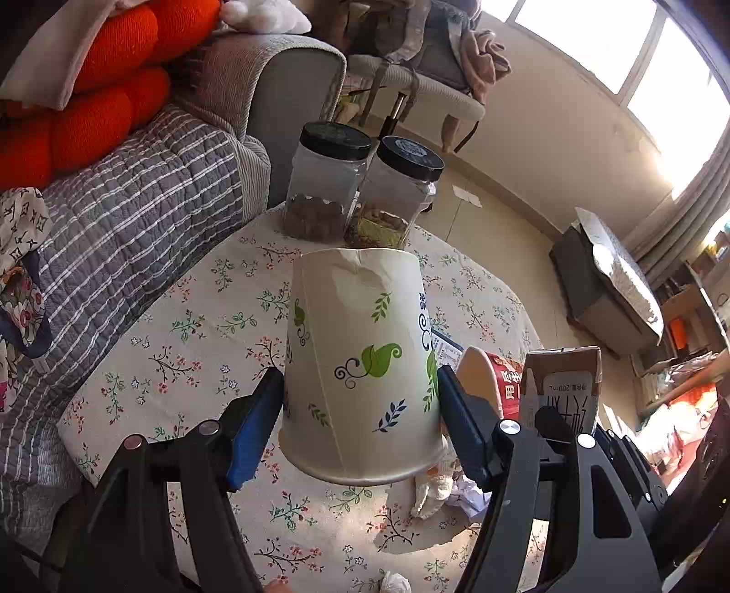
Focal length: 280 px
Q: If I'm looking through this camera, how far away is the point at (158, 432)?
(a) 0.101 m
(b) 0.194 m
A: b
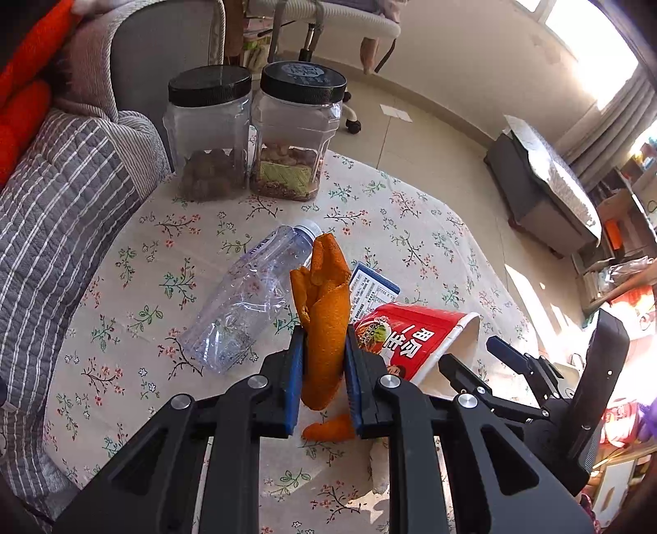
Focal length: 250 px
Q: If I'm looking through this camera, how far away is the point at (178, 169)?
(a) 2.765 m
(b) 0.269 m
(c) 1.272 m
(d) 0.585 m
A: b
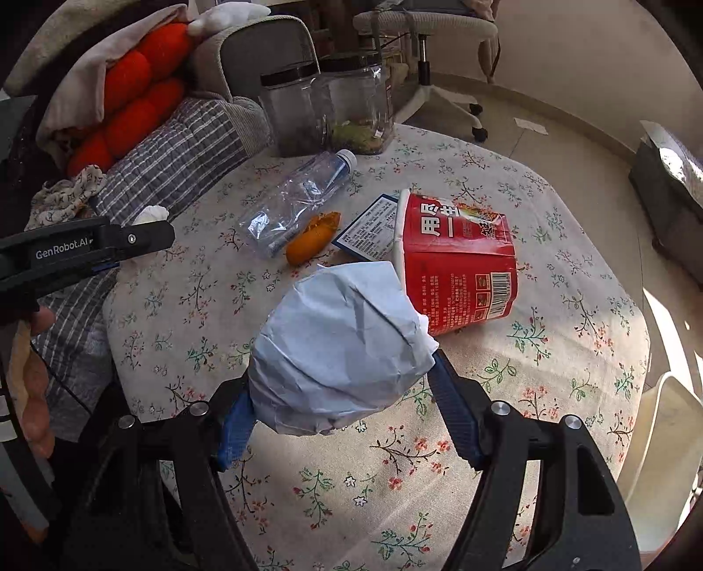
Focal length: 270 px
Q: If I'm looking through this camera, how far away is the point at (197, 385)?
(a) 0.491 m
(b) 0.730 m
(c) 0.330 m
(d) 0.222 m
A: d
